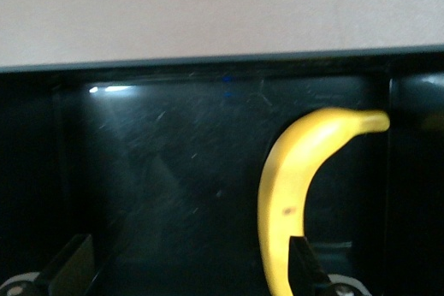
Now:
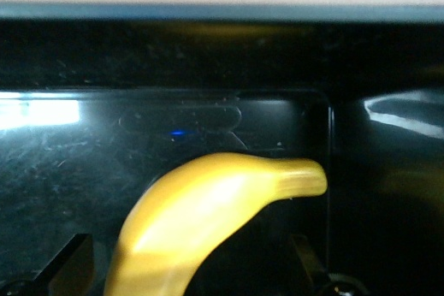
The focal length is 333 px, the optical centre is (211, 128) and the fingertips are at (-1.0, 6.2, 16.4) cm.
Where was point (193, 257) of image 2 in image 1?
[315, 163]
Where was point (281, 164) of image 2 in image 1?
[362, 113]
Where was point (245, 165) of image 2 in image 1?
[342, 114]
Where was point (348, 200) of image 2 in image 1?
[402, 134]
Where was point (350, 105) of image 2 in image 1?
[406, 78]
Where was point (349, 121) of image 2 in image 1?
[405, 87]
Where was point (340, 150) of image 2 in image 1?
[398, 104]
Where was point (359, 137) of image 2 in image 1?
[411, 96]
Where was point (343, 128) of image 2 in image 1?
[400, 92]
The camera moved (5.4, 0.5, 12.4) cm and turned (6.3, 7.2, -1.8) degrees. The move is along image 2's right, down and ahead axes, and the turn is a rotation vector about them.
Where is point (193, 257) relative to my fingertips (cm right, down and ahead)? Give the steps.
Match in image 1: (315, 163)
Lens distortion: small
Without the rotation = (315, 163) rotated by (-6.3, -7.2, 1.8) degrees = (270, 202)
Shift in x = 270 - 193 = 77 px
Pixels from centre = 270 - 211 = 59 px
Depth = (focal length × move right - pixels from centre × move ahead) / shift = (333 × 5.4 - 59 × 12.4) / 77 = (1798.2 - 731.6) / 77 = 1066.6 / 77 = 13.9 cm
Right of the camera = (x - centre x) × depth / focal length = (193 - 211) × 13.9 / 333 = -0.8 cm
Down from the camera = (y - centre y) × depth / focal length = (257 - 128) × 13.9 / 333 = 5.4 cm
From the fingertips = (right, down, depth) - fingertips = (-0.8, 5.4, 13.9) - (-1.0, 6.2, 16.4) = (0.2, -0.8, -2.5) cm
Between the fingers? maybe
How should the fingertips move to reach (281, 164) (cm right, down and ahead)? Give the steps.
Match in image 1: (362, 113)
Lens distortion: small
Without the rotation = (362, 113) rotated by (-6.3, -7.2, 1.8) degrees = (314, 153)
Shift in x = 314 - 281 = 33 px
Pixels from centre = 314 - 211 = 103 px
Depth = (focal length × move right - pixels from centre × move ahead) / shift = (333 × 5.4 - 103 × 12.4) / 33 = (1798.2 - 1277.2) / 33 = 521 / 33 = 15.8 cm
Right of the camera = (x - centre x) × depth / focal length = (281 - 211) × 15.8 / 333 = 3.3 cm
Down from the camera = (y - centre y) × depth / focal length = (164 - 128) × 15.8 / 333 = 1.7 cm
From the fingertips = (right, down, depth) - fingertips = (3.3, 1.7, 15.8) - (-1.0, 6.2, 16.4) = (4.3, -4.5, -0.6) cm
Between the fingers? no
